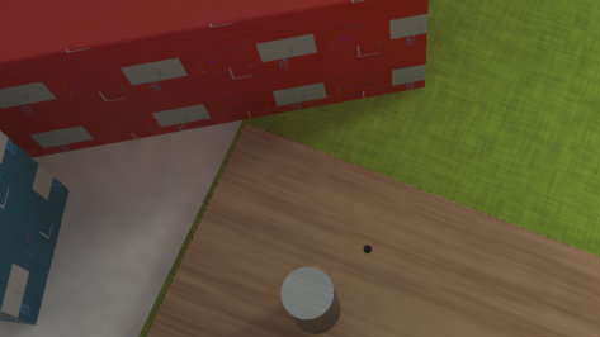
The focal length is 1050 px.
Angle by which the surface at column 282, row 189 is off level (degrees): 0°
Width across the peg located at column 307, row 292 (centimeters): 2.3 cm
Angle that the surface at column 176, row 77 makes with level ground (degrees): 90°
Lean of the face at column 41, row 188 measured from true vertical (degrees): 0°
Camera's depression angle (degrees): 73°
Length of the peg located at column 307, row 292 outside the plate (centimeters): 4.9 cm
